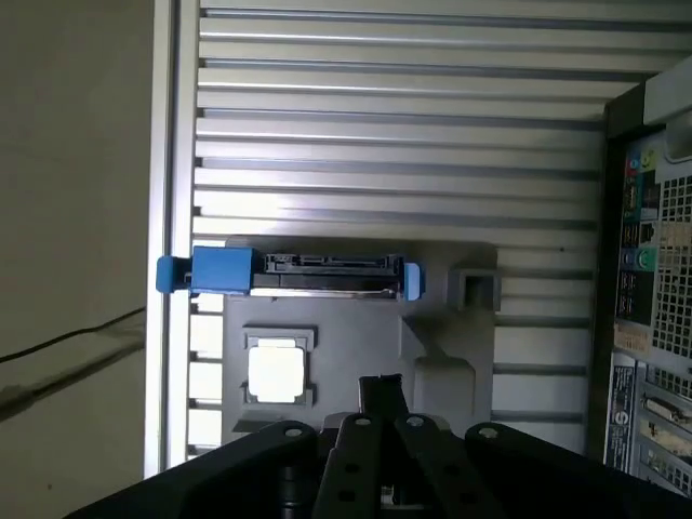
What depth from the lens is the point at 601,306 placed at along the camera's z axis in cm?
33.0

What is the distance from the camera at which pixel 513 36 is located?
33.5cm

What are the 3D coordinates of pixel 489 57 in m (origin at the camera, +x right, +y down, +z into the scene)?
(0.113, -0.163, 0.336)

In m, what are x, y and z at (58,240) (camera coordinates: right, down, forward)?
(-0.808, -0.060, 1.171)

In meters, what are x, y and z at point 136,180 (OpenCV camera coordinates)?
(-0.587, -0.227, 1.169)

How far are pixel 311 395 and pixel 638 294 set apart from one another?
0.251 metres

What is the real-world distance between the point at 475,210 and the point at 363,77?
0.457 feet

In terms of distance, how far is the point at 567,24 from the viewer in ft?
1.096

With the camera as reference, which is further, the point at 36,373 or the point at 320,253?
the point at 36,373

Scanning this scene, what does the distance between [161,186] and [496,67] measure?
287mm

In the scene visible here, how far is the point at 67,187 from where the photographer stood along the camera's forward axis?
116.9cm

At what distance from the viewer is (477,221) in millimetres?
340

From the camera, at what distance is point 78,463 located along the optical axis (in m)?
1.196

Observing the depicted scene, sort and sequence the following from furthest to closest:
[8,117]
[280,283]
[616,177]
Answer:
[8,117] > [616,177] > [280,283]

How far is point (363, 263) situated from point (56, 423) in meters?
1.373

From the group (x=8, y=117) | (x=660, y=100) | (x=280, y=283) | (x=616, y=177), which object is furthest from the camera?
(x=8, y=117)

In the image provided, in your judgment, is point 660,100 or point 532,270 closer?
point 660,100

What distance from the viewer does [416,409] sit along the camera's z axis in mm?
204

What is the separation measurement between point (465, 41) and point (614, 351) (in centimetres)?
26.9

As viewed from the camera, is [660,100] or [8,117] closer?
[660,100]

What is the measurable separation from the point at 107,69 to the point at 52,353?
0.808 meters

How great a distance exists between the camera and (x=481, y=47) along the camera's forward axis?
0.336 meters

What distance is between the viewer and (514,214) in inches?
13.38
